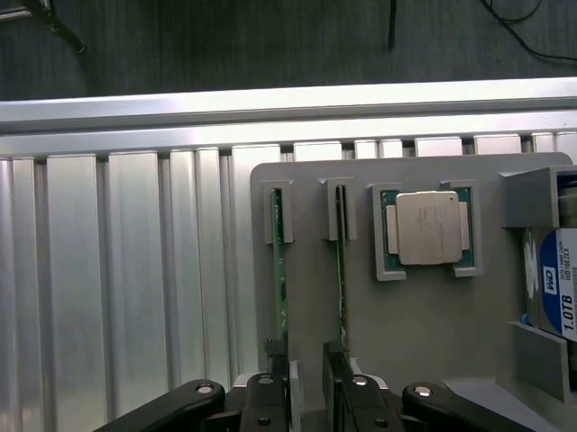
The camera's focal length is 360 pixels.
Depth of the processor at (427, 228) from the viewer?
1. 208 mm 2. 117 mm 3. 65 mm 4. 37 mm
-> 1. 208 mm
How far away from the viewer does the slatted aluminium counter at (108, 288) sit?
1. 411 mm 2. 226 mm 3. 124 mm
-> 2. 226 mm
Is the point at (422, 14) nearer the camera than the hard drive at (552, 293), or is it the reverse?
1. the point at (422, 14) 2. the hard drive at (552, 293)
-> 2. the hard drive at (552, 293)
depth of the grey holder tray at (424, 343)
1. 124 mm 2. 220 mm
-> 2. 220 mm
depth from camera for the point at (388, 238)
1. 209 mm 2. 358 mm 3. 612 mm 4. 1045 mm
-> 1. 209 mm
How much depth separates the point at (258, 111) from the point at (279, 76)?
1. 839 mm 2. 1340 mm 3. 525 mm
-> 1. 839 mm
distance from camera to the point at (479, 60)?
1. 1103 mm 2. 1582 mm 3. 769 mm
-> 1. 1103 mm
